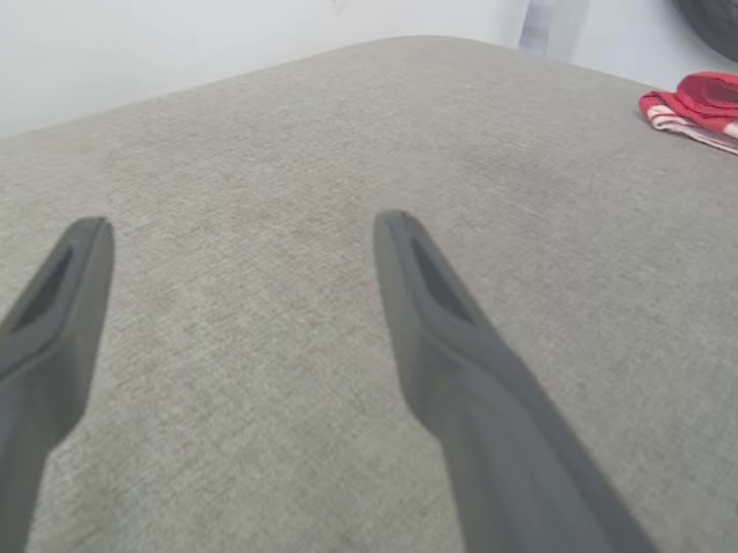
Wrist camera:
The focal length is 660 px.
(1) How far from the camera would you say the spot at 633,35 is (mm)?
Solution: About 1014mm.
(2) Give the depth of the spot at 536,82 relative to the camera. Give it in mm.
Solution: About 470mm.
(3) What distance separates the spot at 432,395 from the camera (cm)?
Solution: About 8.6cm.
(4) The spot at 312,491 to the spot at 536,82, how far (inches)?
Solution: About 15.0in.
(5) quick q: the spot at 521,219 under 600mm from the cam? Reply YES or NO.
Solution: YES.
